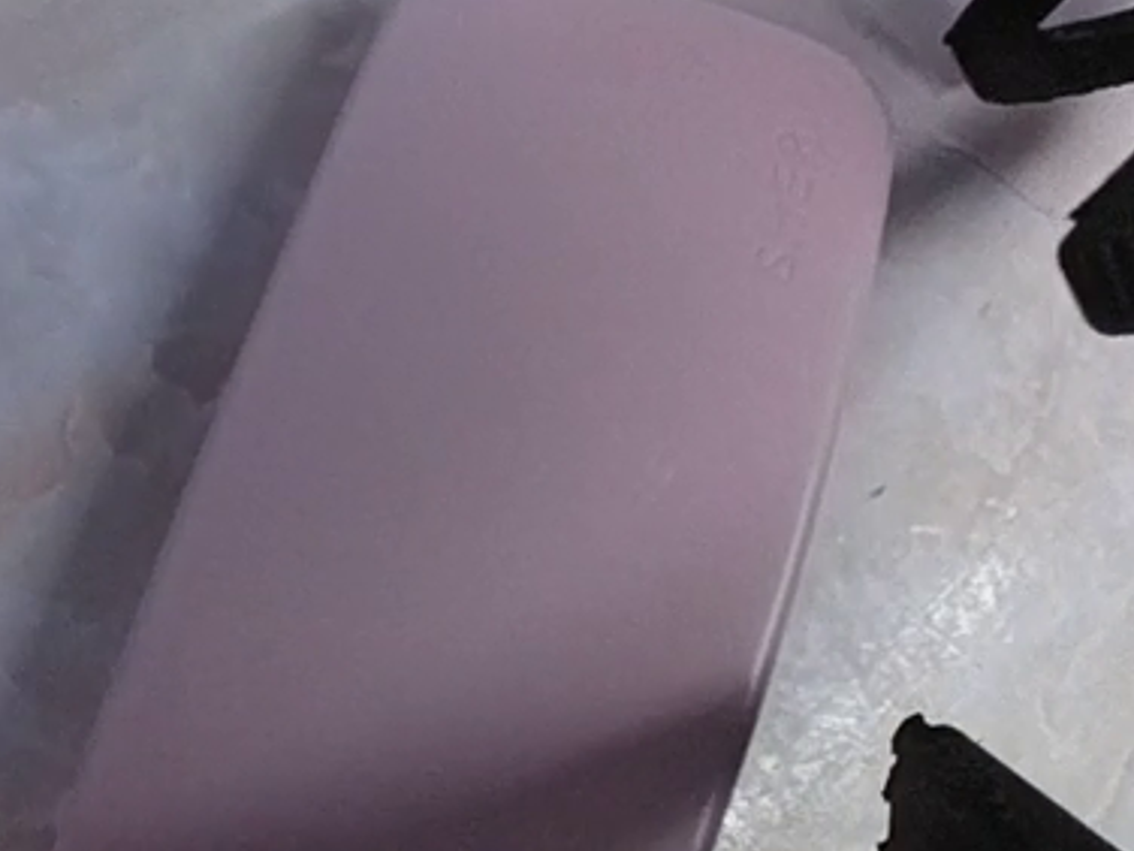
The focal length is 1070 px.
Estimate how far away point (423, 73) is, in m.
0.130
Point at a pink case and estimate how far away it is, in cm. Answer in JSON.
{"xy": [432, 704], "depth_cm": 10.6}
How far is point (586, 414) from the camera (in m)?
0.116
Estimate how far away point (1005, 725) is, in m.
0.146
